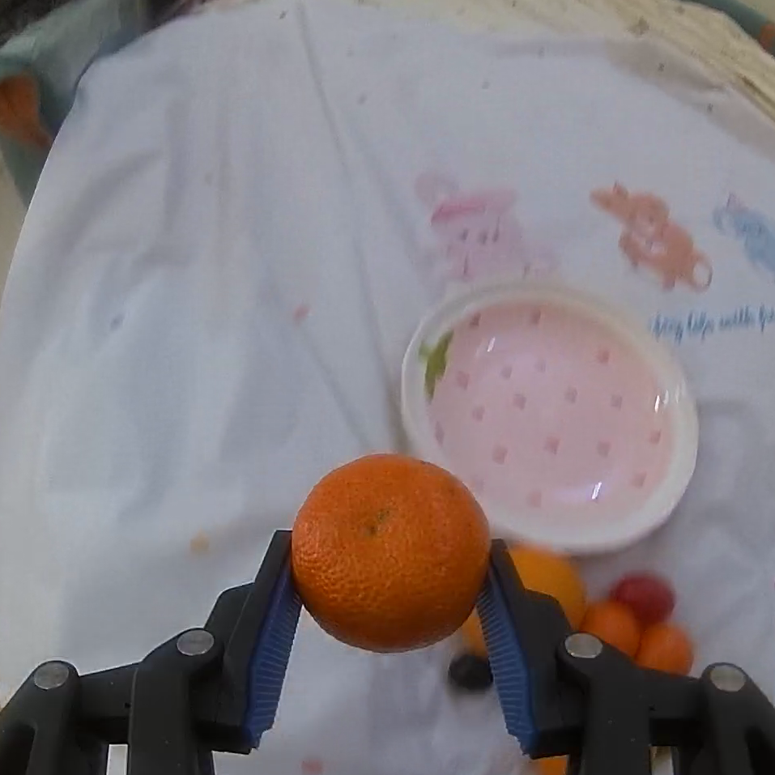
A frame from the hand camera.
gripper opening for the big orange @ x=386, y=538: 4.1 centimetres
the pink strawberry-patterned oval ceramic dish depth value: 32.6 centimetres
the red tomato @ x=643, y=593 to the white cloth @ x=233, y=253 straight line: 35.7 centimetres
